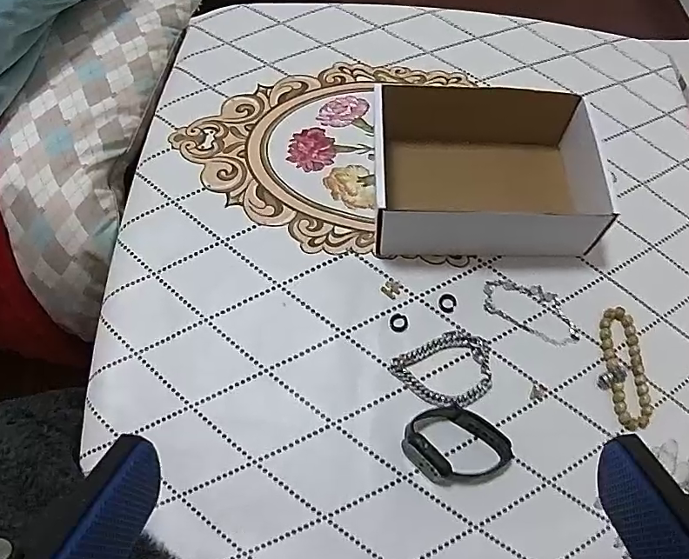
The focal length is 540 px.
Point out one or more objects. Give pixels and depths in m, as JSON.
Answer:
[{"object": "table", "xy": [284, 527], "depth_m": 0.340}]

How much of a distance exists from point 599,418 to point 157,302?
0.356 m

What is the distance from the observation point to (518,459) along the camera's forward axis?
354mm

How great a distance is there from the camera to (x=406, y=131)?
17.63 inches

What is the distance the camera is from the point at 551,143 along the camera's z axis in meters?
0.456

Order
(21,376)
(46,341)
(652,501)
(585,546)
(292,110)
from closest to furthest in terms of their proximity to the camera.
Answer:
(652,501)
(585,546)
(292,110)
(46,341)
(21,376)

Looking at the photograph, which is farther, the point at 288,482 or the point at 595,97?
the point at 595,97

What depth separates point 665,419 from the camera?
0.358 meters

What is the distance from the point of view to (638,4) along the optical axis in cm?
120.9

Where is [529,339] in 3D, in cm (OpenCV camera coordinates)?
(14.1, 4.6, 39.0)

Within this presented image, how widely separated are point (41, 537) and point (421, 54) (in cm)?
53.1

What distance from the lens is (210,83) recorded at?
49.9cm

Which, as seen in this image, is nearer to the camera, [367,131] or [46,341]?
[367,131]

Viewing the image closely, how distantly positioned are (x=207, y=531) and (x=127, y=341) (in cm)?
15.9

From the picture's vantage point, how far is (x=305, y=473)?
35.5 cm

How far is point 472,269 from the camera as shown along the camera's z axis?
1.356 ft

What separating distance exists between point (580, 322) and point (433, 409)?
0.140 metres

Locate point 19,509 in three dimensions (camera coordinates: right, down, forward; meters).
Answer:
(-0.218, 0.150, 0.283)
